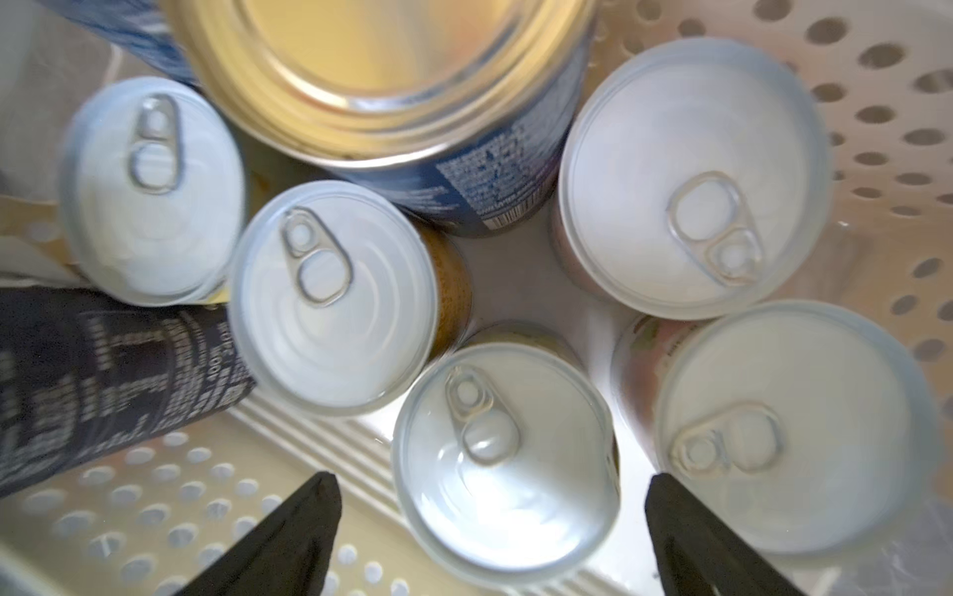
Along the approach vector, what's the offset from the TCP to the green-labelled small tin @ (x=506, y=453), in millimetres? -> approx. 13 millimetres
